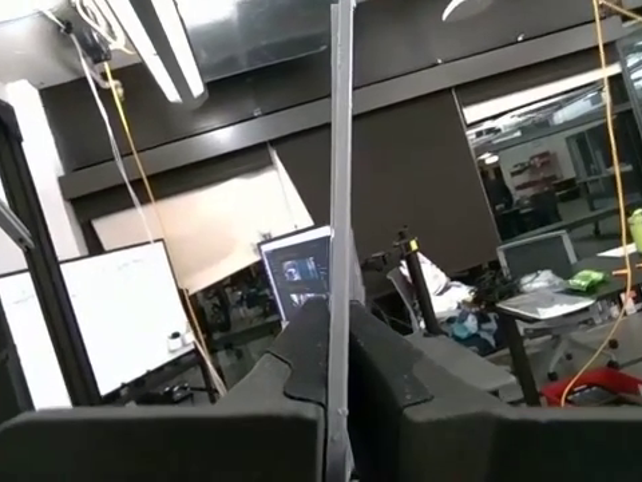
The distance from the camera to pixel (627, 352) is 313 centimetres.
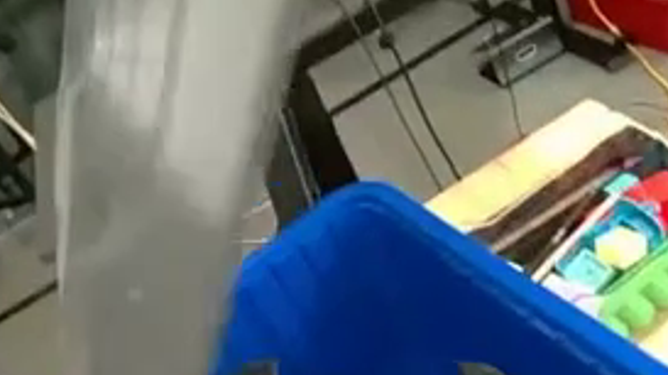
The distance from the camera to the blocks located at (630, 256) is 74 centimetres.
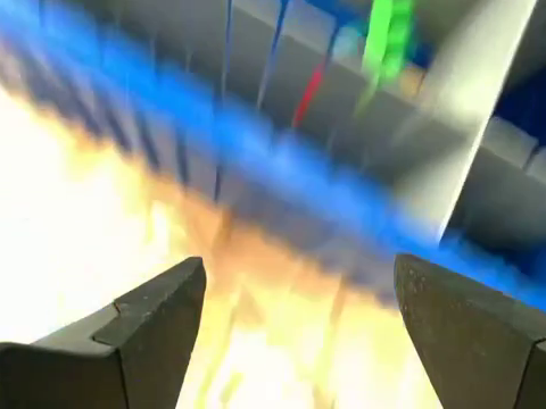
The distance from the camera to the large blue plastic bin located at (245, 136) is 17 centimetres.
